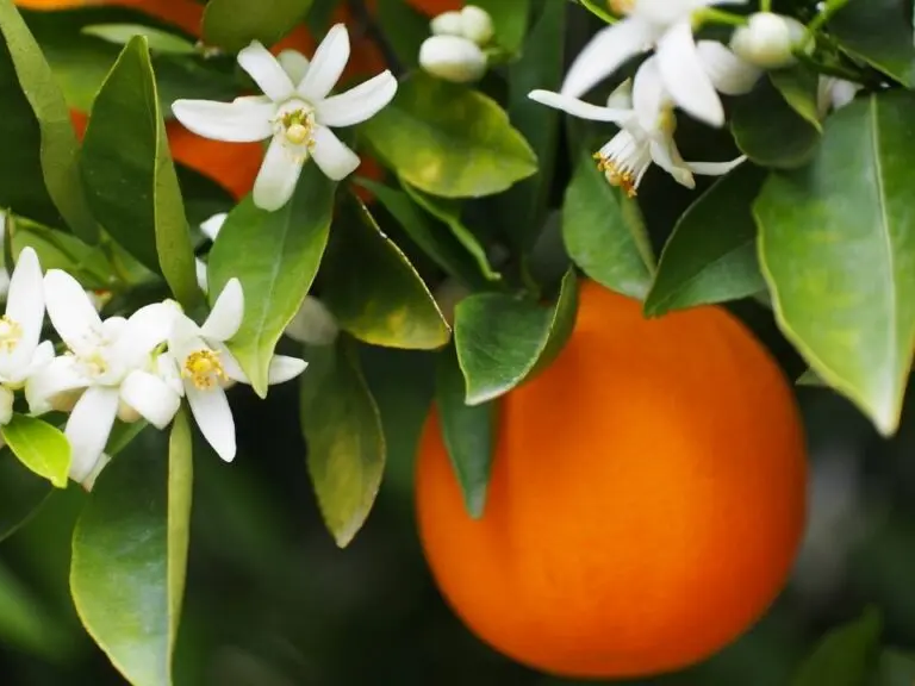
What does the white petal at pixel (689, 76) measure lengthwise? 1.6 cm
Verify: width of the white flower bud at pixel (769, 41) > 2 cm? no
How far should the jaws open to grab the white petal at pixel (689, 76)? 0.7 cm
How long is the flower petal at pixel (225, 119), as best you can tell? 1.7 cm
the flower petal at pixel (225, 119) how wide 0.7 cm
